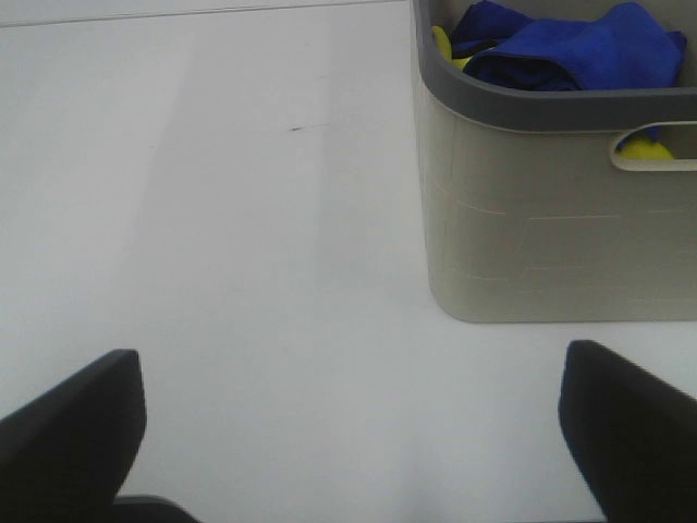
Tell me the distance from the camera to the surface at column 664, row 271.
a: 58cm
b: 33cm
b: 33cm
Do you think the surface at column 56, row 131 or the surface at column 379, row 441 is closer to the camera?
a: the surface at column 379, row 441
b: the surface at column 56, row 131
a: the surface at column 379, row 441
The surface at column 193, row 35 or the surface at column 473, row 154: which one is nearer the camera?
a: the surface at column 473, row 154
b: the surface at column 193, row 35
a: the surface at column 473, row 154
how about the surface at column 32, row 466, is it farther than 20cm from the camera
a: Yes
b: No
b: No
